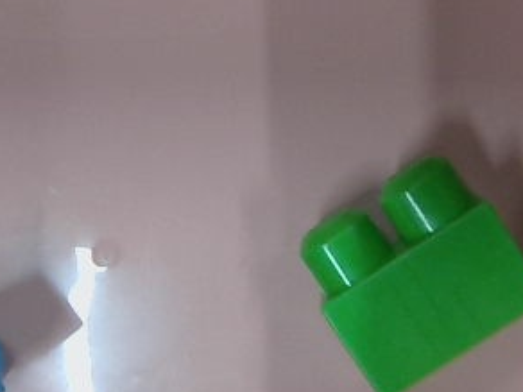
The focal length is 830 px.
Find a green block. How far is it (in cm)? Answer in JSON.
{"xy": [420, 301], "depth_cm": 26.3}
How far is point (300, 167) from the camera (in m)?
0.29
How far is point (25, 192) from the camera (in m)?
0.30
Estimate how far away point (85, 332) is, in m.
0.30
